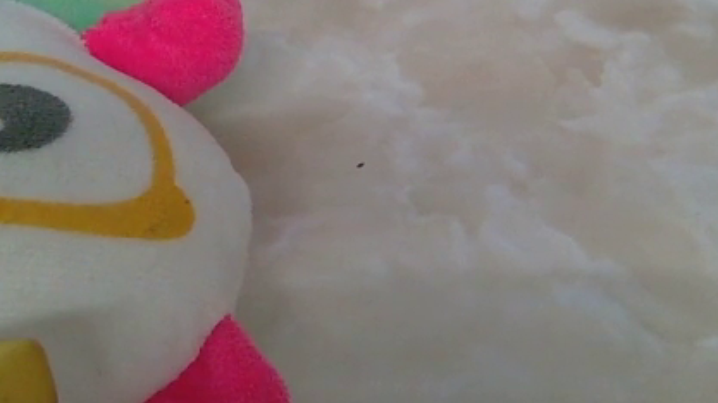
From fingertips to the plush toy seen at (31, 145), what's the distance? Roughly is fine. Something like 3 inches.
